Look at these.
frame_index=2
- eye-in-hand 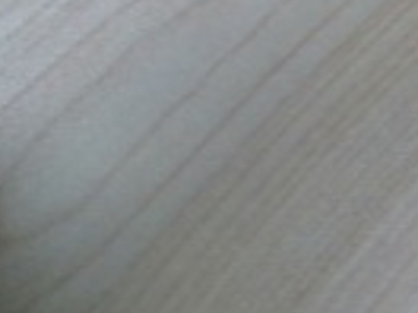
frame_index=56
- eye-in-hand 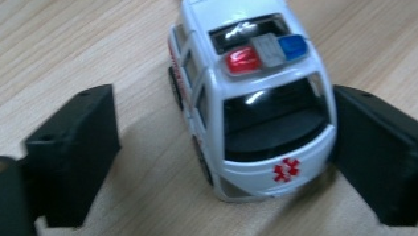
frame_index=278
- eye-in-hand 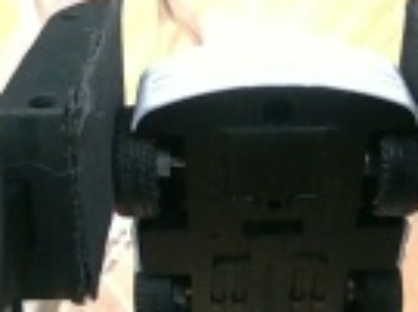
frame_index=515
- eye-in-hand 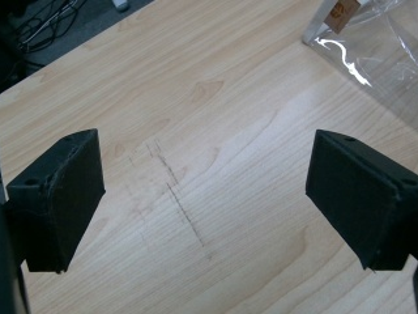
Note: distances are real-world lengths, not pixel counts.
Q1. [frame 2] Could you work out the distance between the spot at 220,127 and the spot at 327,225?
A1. 0.021 m.

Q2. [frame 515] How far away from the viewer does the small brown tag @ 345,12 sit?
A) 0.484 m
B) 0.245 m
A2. B)

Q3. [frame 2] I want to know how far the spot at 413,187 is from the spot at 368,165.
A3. 0.007 m.

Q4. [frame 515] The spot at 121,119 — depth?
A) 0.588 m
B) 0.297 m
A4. B)

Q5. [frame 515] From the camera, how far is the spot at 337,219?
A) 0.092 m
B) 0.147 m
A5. A)

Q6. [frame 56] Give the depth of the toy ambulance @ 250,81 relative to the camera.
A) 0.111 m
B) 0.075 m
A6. B)

